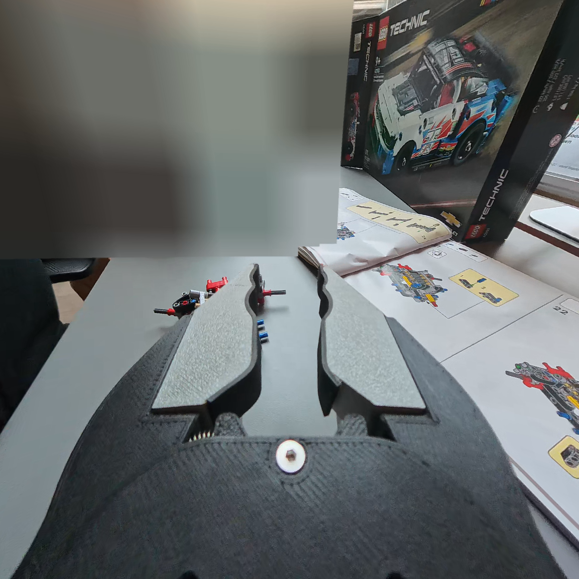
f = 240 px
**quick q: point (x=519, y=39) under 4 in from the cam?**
no

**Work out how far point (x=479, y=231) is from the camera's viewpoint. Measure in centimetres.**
30.8 cm

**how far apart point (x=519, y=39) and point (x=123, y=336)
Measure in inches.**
18.2 in

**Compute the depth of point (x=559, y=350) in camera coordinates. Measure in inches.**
7.5 in

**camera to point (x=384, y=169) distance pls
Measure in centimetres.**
49.7 cm

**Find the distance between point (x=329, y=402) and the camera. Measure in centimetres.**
7.6 cm

